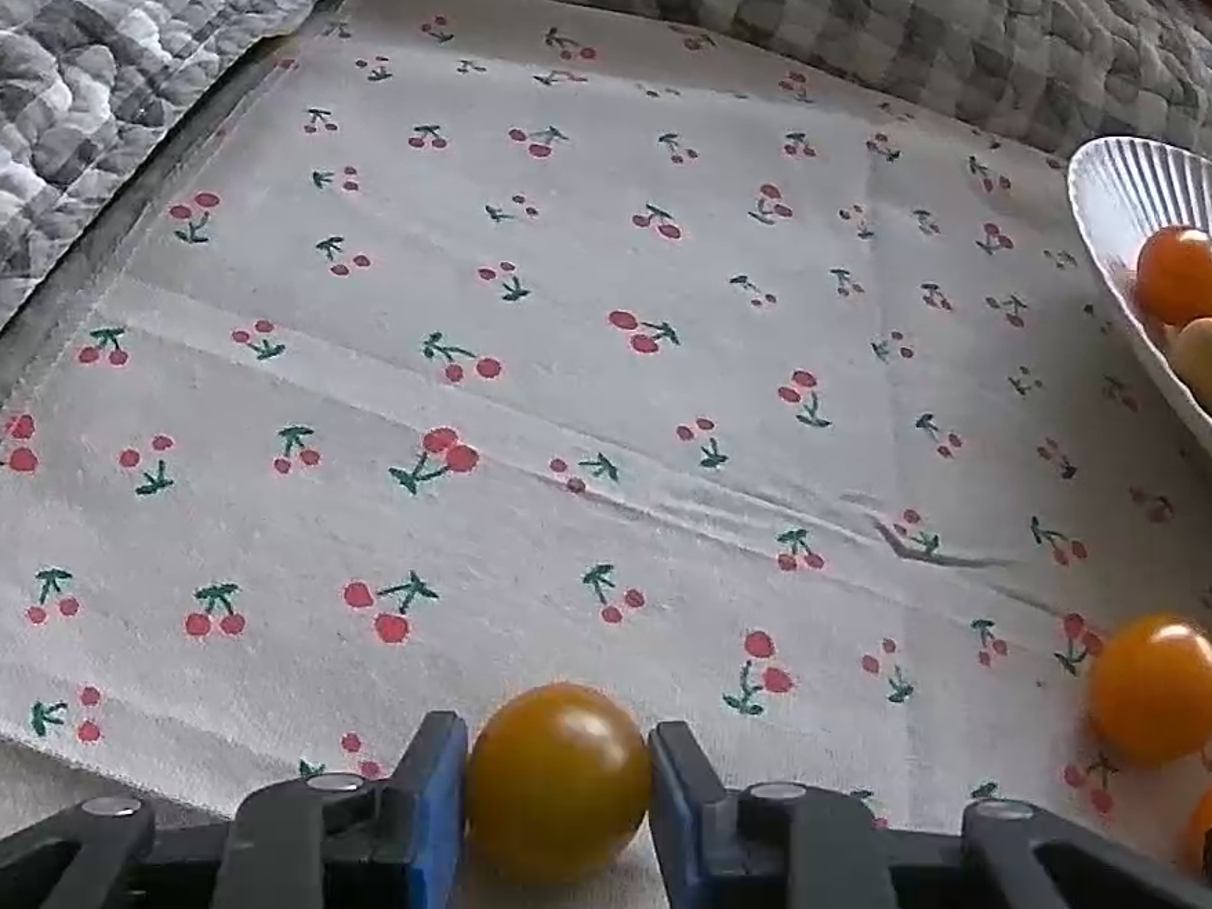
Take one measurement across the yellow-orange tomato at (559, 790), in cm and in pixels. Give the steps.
Real size ≈ 3.0 cm
Edges: (559, 682), (559, 884)
Size in the image = 884 − 682 = 202 px
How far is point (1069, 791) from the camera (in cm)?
19.2
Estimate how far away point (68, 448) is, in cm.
18.8
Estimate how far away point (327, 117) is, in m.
0.267
